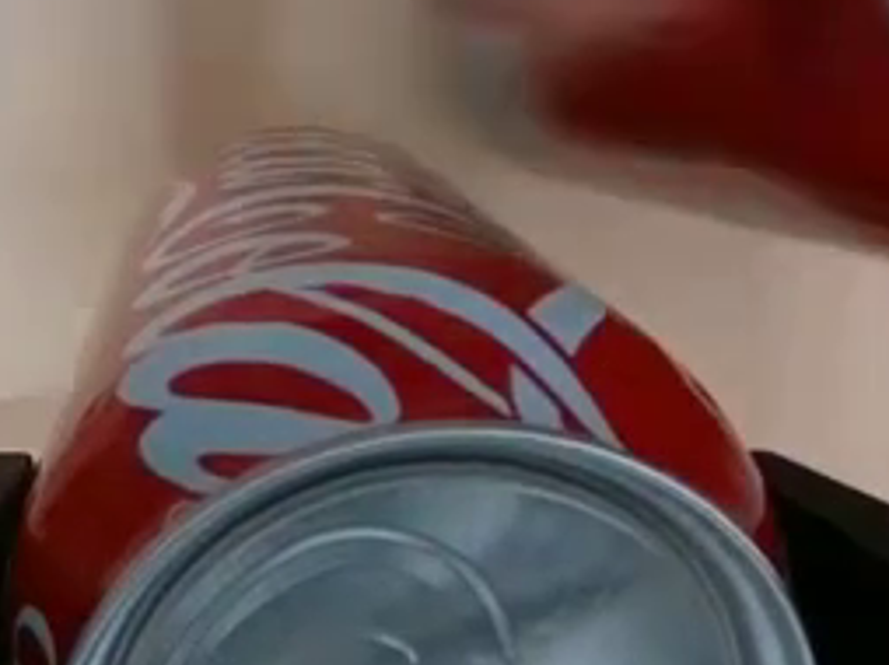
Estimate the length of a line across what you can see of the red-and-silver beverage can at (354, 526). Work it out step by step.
Actual span ≈ 5.3 cm
Opposite edges: (26, 526), (771, 526)
Span in pixels = 771 − 26 = 745 px
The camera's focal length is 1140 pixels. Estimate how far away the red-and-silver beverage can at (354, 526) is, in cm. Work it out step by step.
Depth = focal length × actual span ÷ span in pixels = 1140 × 5.3 ÷ 745 = 8.1 cm
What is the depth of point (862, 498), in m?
0.093
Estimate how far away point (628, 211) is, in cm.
36.1
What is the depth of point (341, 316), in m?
0.084
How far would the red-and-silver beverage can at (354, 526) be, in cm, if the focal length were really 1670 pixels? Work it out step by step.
Depth = focal length × actual span ÷ span in pixels = 1670 × 5.3 ÷ 745 = 11.9 cm
